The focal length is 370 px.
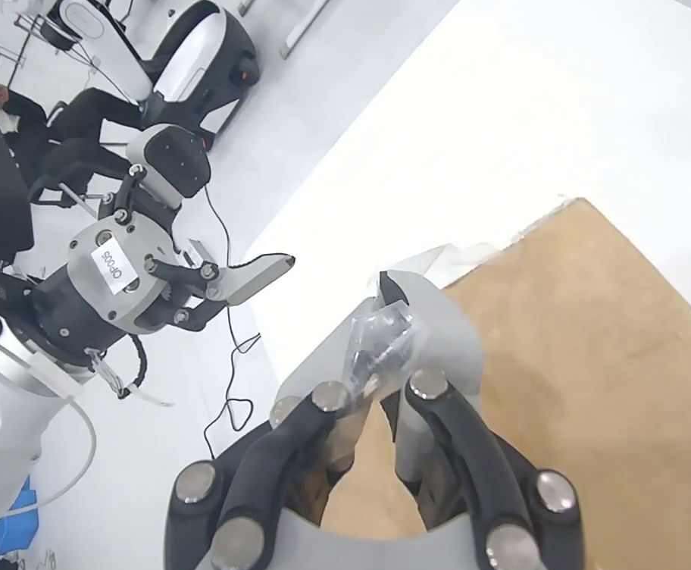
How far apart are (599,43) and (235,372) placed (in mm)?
1534

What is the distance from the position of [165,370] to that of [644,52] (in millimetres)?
2083

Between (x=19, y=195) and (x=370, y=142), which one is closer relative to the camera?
(x=19, y=195)

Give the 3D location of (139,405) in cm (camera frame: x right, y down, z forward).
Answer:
(-109.0, 63.8, 197.2)

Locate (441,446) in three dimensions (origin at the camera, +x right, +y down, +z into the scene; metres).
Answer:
(0.020, 0.035, 0.076)

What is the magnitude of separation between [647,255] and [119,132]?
2.846m

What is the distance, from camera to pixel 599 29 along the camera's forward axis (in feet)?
1.045

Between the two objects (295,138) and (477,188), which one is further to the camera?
(295,138)

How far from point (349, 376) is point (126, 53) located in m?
2.219

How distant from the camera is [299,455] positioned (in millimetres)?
74

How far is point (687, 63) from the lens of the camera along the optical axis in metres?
0.264

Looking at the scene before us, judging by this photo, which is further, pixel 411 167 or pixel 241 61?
pixel 241 61

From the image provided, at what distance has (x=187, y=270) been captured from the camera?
22.6 centimetres

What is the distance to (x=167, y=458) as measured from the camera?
5.665ft

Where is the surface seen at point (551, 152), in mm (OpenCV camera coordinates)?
(195, -128, 330)

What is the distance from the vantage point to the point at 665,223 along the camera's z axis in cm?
25.7

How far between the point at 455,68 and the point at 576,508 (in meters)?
0.477

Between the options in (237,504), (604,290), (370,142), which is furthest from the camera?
(370,142)

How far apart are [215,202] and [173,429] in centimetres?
111.5

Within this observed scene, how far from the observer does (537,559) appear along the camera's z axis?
1.96 inches

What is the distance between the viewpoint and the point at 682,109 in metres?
0.262

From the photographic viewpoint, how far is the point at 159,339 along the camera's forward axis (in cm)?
198.1

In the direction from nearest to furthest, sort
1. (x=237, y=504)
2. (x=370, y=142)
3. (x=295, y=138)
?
1. (x=237, y=504)
2. (x=370, y=142)
3. (x=295, y=138)
